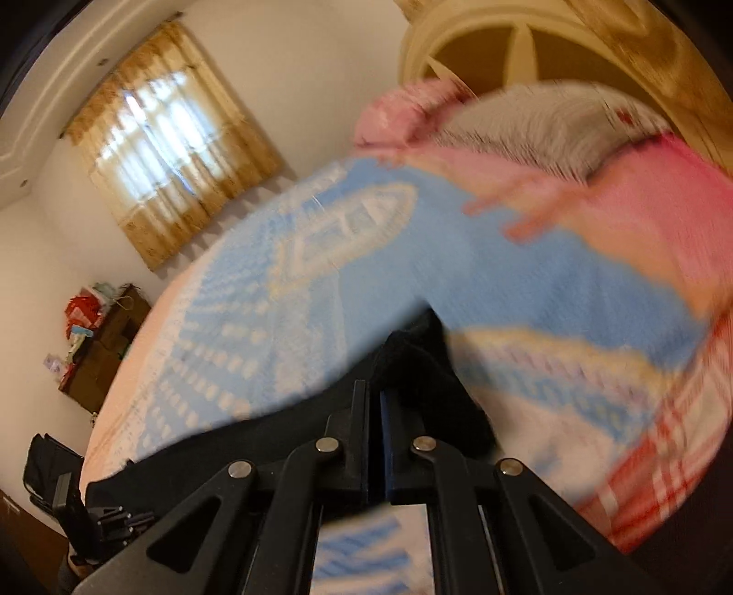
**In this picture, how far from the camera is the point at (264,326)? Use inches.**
16.9 inches

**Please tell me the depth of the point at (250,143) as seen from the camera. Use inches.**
68.7 inches

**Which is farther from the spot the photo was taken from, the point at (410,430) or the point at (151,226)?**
The point at (151,226)

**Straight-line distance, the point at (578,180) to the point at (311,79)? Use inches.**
88.6 inches

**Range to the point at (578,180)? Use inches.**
10.7 inches

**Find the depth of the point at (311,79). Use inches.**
63.0 inches

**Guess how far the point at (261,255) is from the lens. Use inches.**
27.9 inches

